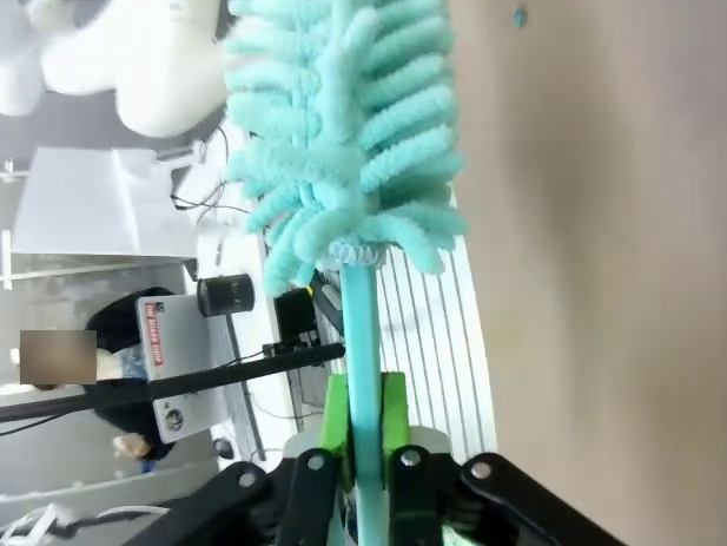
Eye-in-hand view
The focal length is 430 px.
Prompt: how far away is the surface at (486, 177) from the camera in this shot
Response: 34.8 centimetres or so.

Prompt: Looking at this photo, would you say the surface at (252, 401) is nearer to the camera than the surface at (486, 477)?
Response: No

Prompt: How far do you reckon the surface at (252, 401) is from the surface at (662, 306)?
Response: Close to 82.5 centimetres.

